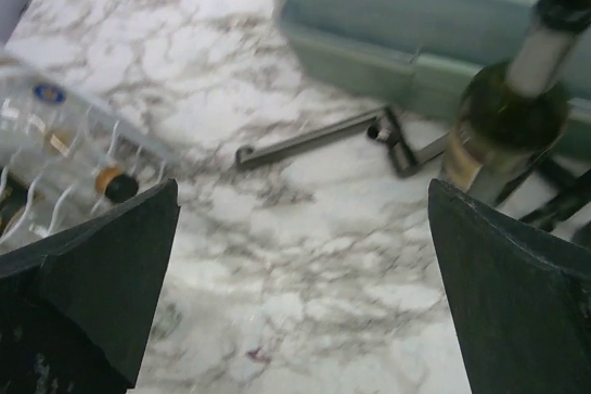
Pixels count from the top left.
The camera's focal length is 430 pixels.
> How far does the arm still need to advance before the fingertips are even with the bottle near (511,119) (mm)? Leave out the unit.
109
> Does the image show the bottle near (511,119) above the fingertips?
yes
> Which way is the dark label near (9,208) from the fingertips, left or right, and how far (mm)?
left: 312
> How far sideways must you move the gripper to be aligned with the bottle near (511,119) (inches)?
right: 5.3
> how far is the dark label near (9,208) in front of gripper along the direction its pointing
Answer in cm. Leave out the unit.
14.3
